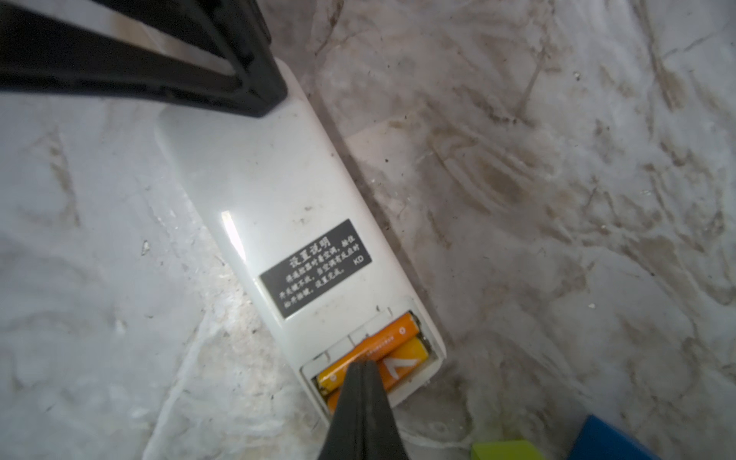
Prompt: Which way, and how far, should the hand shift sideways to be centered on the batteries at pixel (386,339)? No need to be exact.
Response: 1 centimetre right

